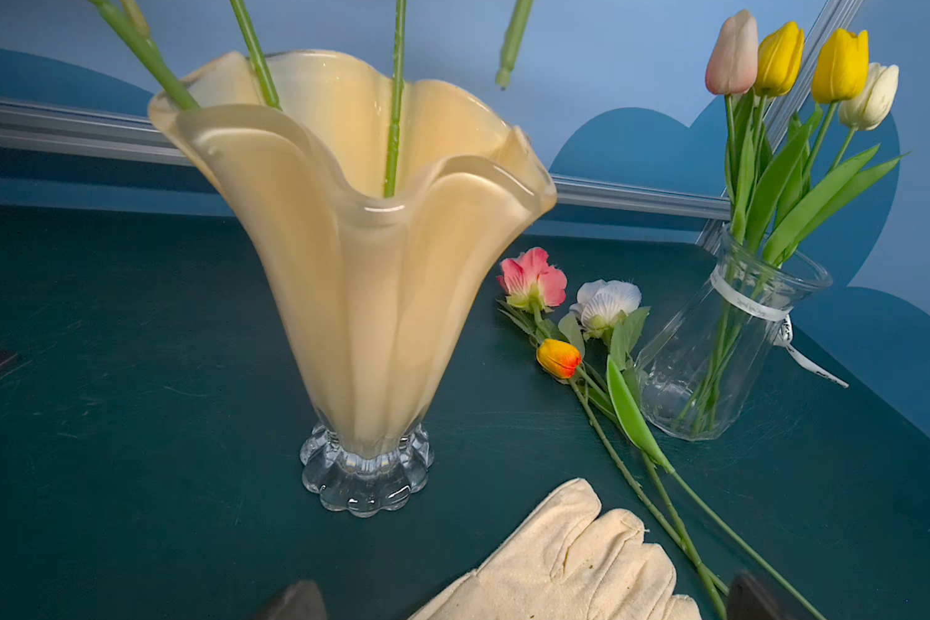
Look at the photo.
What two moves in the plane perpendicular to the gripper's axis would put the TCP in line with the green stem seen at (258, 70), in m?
Left 0.106 m, up 0.103 m
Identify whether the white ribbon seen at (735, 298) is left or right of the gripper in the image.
Right
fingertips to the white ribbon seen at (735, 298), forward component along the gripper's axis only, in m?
0.256 m
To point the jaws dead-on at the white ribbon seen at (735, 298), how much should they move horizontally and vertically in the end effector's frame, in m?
Right 0.170 m, down 0.037 m
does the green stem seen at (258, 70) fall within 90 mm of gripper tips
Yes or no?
No
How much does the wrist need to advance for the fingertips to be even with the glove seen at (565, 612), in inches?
3.9 in
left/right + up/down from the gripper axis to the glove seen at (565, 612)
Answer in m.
Right 0.023 m, down 0.171 m
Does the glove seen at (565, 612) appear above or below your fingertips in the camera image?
Below
